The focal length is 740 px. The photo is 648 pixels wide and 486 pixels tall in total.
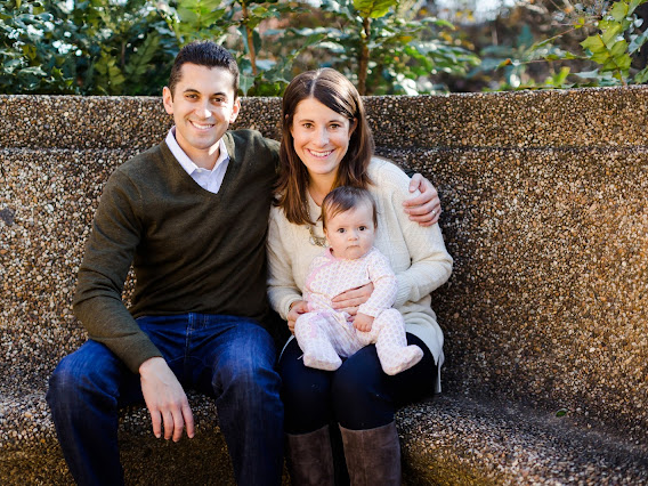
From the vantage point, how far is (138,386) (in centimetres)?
195

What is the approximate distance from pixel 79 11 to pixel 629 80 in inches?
84.8

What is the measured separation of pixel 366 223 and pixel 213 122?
533mm

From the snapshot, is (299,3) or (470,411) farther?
(299,3)

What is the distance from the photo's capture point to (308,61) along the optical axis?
203 inches

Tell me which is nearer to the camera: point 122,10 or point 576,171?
point 576,171

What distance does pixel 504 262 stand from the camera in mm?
2203

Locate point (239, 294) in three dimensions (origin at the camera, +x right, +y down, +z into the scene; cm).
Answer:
(-25, 15, 217)

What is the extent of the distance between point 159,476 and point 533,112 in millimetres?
1533

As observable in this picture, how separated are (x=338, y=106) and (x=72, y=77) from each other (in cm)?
140

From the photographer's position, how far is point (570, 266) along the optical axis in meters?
2.09

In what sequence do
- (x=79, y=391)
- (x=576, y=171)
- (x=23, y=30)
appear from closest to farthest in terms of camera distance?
1. (x=79, y=391)
2. (x=576, y=171)
3. (x=23, y=30)

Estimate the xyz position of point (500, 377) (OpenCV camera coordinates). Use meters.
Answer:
(0.53, 0.40, 2.21)

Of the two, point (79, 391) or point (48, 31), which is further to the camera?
point (48, 31)

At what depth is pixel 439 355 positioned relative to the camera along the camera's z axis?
2.10 metres

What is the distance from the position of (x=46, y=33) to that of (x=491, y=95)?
5.96 ft

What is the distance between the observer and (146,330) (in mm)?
2080

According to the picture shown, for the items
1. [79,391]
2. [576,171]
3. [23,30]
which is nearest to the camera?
[79,391]

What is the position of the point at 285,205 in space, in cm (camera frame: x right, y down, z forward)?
(-11, -11, 219)

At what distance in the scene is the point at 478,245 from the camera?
7.36 ft

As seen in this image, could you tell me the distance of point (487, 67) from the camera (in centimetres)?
485

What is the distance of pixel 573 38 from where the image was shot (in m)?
5.74

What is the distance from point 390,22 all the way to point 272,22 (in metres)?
2.52
